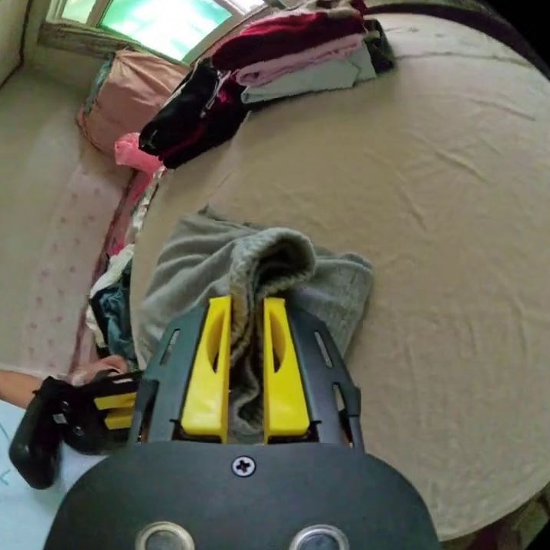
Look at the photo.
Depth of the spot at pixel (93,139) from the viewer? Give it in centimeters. roughly 164.6 cm
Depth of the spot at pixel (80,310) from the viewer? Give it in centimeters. roughly 183.8 cm
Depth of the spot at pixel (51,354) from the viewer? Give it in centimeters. roughly 153.7 cm
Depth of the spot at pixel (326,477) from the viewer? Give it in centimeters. roughly 3.9 cm
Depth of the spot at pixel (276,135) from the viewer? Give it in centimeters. roughly 44.5 cm
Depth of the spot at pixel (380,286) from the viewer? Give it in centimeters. roughly 23.6 cm
